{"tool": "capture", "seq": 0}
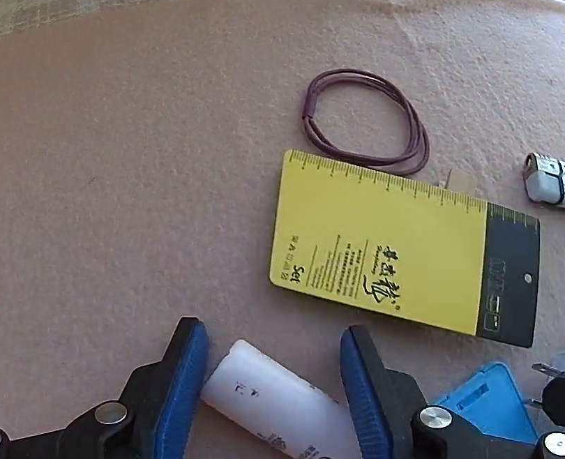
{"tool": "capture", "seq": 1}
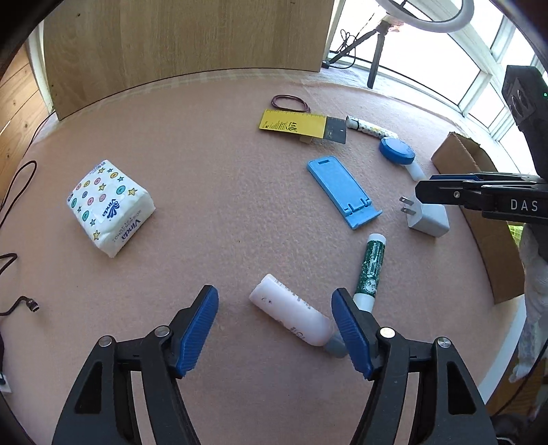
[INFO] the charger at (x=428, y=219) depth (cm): 16.3
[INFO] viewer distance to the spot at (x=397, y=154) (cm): 20.8
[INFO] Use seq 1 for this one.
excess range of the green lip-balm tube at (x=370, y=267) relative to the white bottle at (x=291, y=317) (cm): 2.5
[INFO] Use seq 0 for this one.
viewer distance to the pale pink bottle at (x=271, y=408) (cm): 10.4
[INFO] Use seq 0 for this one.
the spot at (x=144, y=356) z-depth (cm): 11.6
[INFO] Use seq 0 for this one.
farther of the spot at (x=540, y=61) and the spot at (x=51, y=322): spot at (x=540, y=61)
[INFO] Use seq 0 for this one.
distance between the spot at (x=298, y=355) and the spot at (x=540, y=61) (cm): 21.0
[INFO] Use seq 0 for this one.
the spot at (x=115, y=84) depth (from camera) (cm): 15.6
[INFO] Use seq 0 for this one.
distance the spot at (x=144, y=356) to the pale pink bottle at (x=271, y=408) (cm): 4.0
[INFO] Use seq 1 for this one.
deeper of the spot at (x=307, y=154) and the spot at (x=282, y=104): spot at (x=282, y=104)
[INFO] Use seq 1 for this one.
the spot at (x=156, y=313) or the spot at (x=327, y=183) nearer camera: spot at (x=156, y=313)
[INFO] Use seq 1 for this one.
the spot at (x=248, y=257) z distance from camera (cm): 14.4
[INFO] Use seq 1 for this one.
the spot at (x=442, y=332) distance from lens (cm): 13.5
